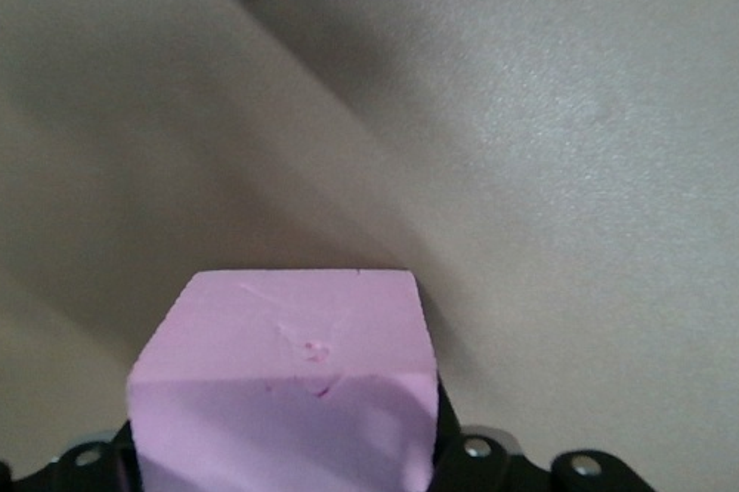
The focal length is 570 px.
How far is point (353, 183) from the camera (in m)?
0.162
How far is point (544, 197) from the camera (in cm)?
15.8
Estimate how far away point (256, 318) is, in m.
0.134
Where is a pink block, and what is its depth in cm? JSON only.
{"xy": [284, 384], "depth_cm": 10.9}
